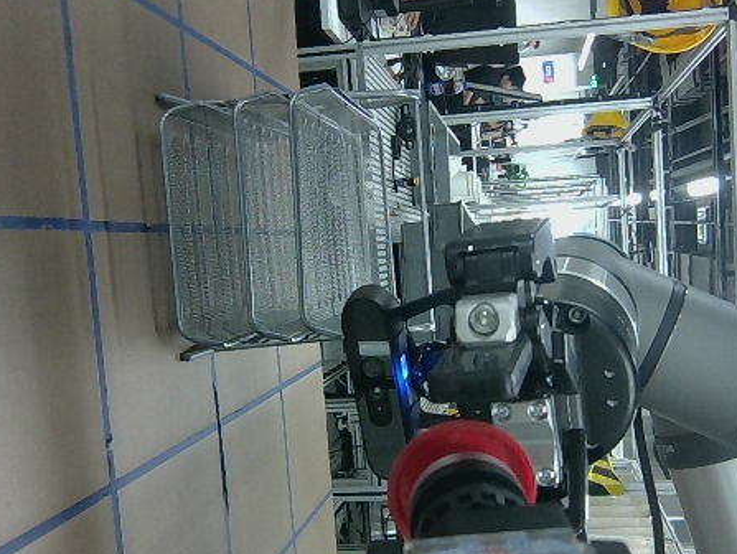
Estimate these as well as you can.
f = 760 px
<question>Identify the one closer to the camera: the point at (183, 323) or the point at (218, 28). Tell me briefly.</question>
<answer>Closer: the point at (183, 323)</answer>
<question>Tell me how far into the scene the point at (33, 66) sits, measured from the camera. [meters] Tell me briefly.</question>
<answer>About 0.653 m.</answer>
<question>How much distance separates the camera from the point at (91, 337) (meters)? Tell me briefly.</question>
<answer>Estimated at 0.705 m.</answer>
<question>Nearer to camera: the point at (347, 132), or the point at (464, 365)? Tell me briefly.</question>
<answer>Going with the point at (464, 365).</answer>
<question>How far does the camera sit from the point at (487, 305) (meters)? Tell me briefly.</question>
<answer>I'd estimate 0.214 m.</answer>
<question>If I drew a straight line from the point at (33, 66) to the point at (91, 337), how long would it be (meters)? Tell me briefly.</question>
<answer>Close to 0.231 m.</answer>
